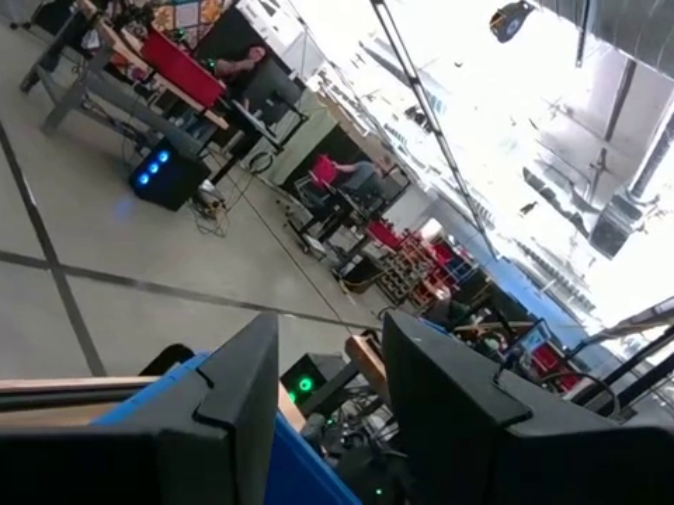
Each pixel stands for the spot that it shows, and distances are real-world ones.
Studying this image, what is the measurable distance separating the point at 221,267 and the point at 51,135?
5.102ft

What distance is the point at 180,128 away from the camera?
11.627 ft

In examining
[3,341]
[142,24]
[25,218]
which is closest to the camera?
[3,341]

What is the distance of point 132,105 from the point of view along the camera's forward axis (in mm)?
3180

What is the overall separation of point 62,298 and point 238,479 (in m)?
2.300

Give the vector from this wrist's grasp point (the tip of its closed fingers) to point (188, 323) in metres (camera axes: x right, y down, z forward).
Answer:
(-0.888, 0.404, 2.544)

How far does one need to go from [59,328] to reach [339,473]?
1686mm

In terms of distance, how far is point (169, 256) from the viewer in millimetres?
3101

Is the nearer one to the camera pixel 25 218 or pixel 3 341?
pixel 3 341

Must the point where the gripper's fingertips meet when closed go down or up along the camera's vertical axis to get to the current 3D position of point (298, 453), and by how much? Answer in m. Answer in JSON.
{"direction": "down", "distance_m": 0.208}

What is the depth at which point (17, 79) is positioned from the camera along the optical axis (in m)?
3.292

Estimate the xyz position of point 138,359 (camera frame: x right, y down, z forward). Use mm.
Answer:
(-947, 511, 2086)

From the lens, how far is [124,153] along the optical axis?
150.94 inches

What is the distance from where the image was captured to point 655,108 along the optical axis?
127.05 inches

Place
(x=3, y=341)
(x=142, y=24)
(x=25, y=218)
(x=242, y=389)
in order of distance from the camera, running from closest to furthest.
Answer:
1. (x=242, y=389)
2. (x=3, y=341)
3. (x=25, y=218)
4. (x=142, y=24)

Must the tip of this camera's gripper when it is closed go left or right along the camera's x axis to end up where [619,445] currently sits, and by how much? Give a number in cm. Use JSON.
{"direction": "right", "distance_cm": 2.5}

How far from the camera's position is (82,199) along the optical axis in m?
2.748

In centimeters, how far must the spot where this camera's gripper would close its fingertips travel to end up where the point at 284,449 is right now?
45.4

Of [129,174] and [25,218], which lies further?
[129,174]

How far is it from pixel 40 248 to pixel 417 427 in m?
2.503

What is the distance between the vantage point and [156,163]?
3.417 meters

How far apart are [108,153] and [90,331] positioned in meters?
2.171

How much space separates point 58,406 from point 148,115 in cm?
315.6

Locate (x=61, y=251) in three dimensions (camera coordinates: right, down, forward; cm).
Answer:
(-141.5, -0.4, 221.3)

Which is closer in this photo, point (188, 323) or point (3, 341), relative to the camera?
point (3, 341)

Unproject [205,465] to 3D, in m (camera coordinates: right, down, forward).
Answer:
(-0.013, 0.022, 0.045)

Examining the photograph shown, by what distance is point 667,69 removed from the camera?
223.8cm
